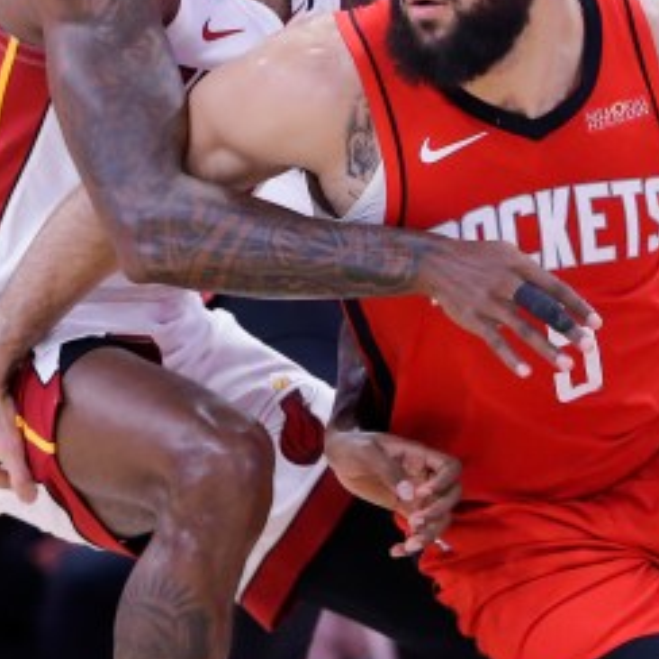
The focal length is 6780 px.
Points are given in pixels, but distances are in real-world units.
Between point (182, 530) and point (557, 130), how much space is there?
0.77 meters

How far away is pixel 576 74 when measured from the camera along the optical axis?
9375mm

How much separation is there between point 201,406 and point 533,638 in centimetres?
62

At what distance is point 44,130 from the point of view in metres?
10.2

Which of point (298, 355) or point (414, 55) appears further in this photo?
point (298, 355)

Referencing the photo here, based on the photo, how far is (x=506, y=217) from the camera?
9.29m

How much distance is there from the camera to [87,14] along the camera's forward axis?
9.54m

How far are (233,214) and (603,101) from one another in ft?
1.82

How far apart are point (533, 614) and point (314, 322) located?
80.2 inches

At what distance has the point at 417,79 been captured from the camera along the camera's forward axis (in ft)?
30.3

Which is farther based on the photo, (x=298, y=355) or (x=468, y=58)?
(x=298, y=355)

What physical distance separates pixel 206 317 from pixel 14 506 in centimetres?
53

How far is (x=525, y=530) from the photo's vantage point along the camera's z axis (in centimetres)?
946

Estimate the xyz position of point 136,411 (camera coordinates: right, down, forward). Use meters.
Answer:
(-0.27, 0.12, 9.53)

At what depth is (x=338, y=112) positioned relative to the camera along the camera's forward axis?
924 centimetres

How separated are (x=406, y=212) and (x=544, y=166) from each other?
20 centimetres

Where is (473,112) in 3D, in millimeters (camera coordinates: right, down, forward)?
(198, -298, 9278)

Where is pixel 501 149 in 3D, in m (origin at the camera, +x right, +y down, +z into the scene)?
(0.23, -0.25, 9.27)

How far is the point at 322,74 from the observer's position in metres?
9.24

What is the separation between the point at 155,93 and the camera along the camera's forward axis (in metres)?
9.38
